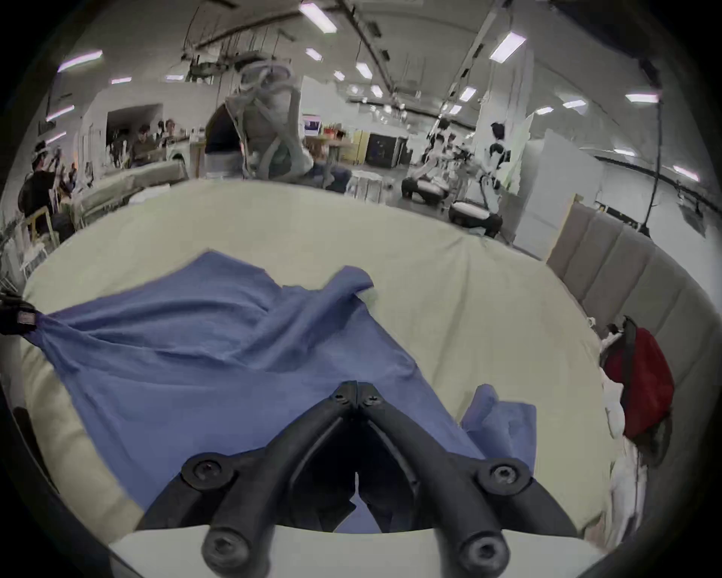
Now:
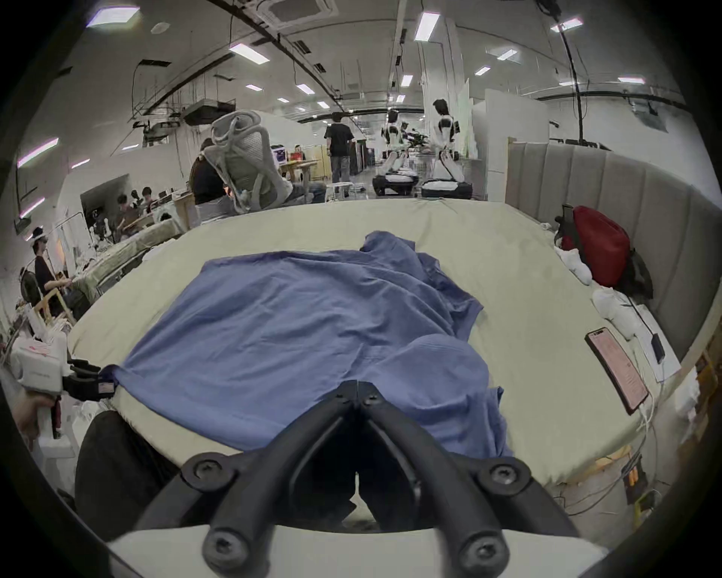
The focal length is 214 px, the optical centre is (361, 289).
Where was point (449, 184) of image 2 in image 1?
[481, 211]
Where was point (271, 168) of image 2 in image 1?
[293, 135]
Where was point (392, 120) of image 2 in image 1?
[441, 127]
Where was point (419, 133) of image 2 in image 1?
[467, 149]
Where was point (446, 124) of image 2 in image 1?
[498, 150]
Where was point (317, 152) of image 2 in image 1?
[356, 136]
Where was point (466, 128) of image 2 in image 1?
[515, 160]
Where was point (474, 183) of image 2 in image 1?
[505, 217]
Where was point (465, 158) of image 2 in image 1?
[505, 190]
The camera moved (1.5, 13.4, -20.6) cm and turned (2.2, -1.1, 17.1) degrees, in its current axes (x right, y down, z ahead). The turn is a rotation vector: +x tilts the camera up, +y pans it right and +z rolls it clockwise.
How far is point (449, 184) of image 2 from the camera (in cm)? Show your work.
In image 1: (481, 211)
Lens distortion: too large to triangulate
Estimated depth ≈ 252.0 cm
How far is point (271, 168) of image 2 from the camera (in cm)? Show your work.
In image 1: (293, 135)
Lens distortion: too large to triangulate
Estimated depth ≈ 113.5 cm
